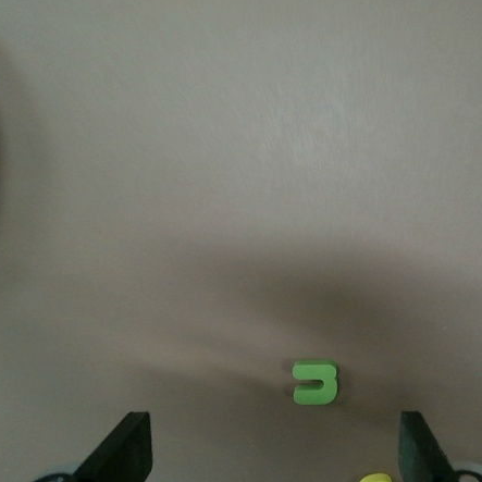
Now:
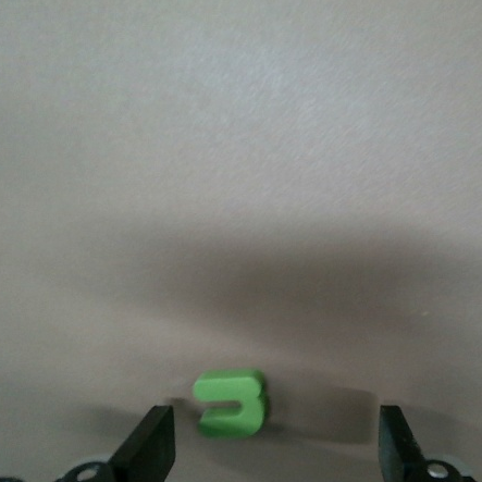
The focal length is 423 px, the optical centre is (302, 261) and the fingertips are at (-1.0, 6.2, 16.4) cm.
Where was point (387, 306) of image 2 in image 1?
[420, 323]
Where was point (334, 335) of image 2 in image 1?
[385, 340]
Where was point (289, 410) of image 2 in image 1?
[354, 388]
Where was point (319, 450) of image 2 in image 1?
[372, 416]
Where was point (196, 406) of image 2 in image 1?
[290, 383]
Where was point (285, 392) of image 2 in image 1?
[351, 375]
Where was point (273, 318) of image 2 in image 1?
[346, 327]
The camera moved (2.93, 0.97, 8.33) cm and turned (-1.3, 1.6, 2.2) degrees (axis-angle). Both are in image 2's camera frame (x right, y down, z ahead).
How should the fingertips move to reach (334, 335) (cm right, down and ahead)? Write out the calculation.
In image 1: (385, 340)
Lens distortion: small
Corrected for the turn = (385, 340) rotated by (1.3, -1.6, -2.2) degrees = (375, 327)
Shift in x = 375 - 334 = 41 px
Pixels from centre = 375 - 302 = 73 px
Depth = (focal length × move right - pixels from centre × move ahead) / shift = (423 × 2.93 - 73 × 8.33) / 41 = (1239.39 - 608.09) / 41 = 631.3 / 41 = 15.4 cm
Right of the camera = (x - centre x) × depth / focal length = (334 - 302) × 15.4 / 423 = 1.2 cm
Down from the camera = (y - centre y) × depth / focal length = (335 - 261) × 15.4 / 423 = 2.7 cm
Offset = (right, down, depth) - fingertips = (1.2, 2.7, 15.4) - (-1.0, 6.2, 16.4) = (2.2, -3.5, -1.0) cm
Would the fingertips close on that exact spot? no
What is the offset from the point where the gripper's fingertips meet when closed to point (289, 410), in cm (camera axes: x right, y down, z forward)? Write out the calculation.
In image 1: (354, 388)
Lens distortion: small
Corrected for the turn = (354, 388) rotated by (1.3, -1.6, -2.2) degrees = (346, 375)
Shift in x = 346 - 289 = 57 px
Pixels from centre = 346 - 302 = 44 px
Depth = (focal length × move right - pixels from centre × move ahead) / shift = (423 × 2.93 - 44 × 8.33) / 57 = (1239.39 - 366.52) / 57 = 872.87 / 57 = 15.3 cm
Right of the camera = (x - centre x) × depth / focal length = (289 - 302) × 15.3 / 423 = -0.5 cm
Down from the camera = (y - centre y) × depth / focal length = (410 - 261) × 15.3 / 423 = 5.4 cm
Offset = (right, down, depth) - fingertips = (-0.5, 5.4, 15.3) - (-1.0, 6.2, 16.4) = (0.5, -0.8, -1.1) cm
Would the fingertips close on that exact spot? yes
